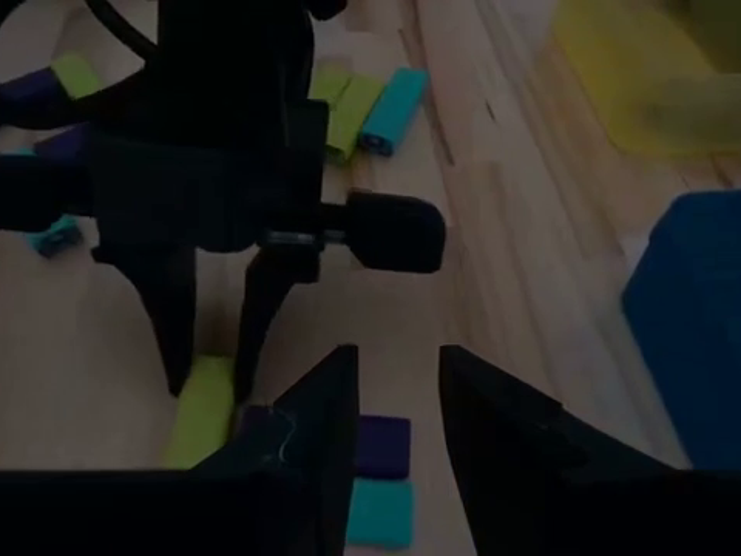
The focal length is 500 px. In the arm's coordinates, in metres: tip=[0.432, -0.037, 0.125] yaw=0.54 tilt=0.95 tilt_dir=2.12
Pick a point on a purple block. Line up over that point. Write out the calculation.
Purple block: pixel (380, 450)
Going straight down, the gripper lands at: (379, 487)
Offset right in the image ≈ 0.001 m
Offset up in the image ≈ 0.016 m
Image right, in the arm's axes = (cos(yaw), sin(yaw)) = (cos(0.54), sin(0.54)) = (0.858, 0.514)
Image up, in the arm's axes = (-sin(yaw), cos(yaw)) = (-0.514, 0.858)
Move = offset right × image right + offset up × image up = 0.001 × (0.858, 0.514) + 0.016 × (-0.514, 0.858) = (-0.007, 0.014) m
Target = tip + move = (0.432, -0.037) + (-0.007, 0.014) = (0.425, -0.023) m
Distance to move = √((-0.007)² + 0.014²) = 0.016 m
Lined up before the move (within 0.02 m)? 0.016 < 0.02, so yes
